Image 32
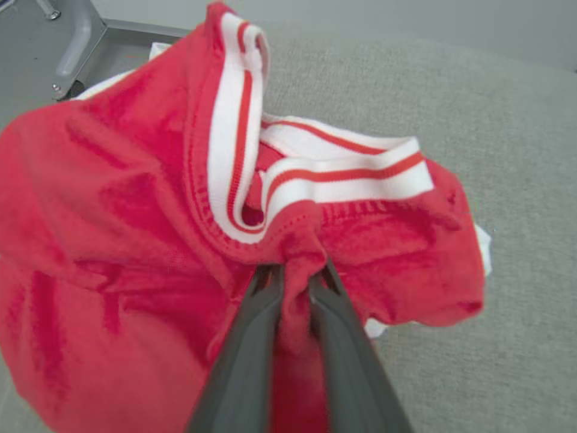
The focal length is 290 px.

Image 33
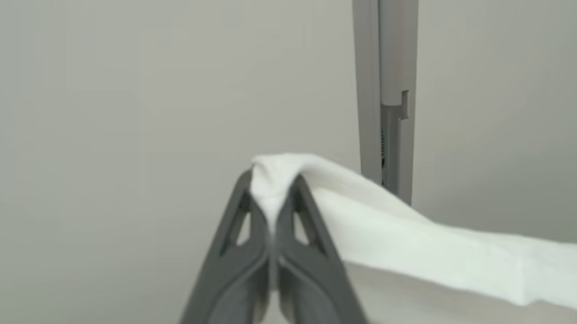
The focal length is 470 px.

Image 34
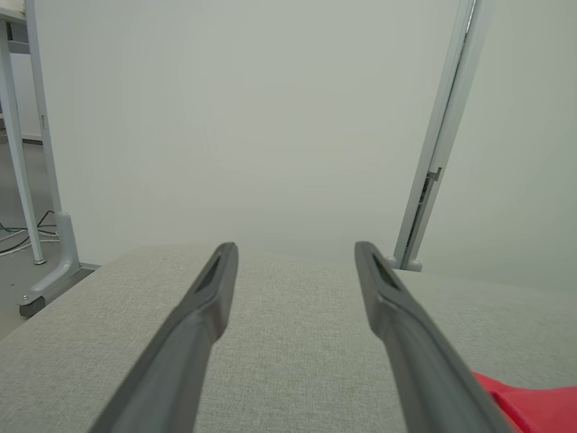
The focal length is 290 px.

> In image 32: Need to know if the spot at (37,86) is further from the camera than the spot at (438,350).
Yes
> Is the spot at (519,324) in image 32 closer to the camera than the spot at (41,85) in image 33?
Yes
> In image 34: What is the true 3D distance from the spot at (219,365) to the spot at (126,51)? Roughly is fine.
75 cm
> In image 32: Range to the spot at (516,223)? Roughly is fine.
16 cm
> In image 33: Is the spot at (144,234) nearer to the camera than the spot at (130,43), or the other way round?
The spot at (130,43)
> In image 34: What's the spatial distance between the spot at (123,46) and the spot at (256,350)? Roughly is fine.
76 cm
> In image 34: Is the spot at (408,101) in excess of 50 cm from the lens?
Yes
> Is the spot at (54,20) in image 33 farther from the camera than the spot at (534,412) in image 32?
Yes
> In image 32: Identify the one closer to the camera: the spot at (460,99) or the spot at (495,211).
The spot at (495,211)
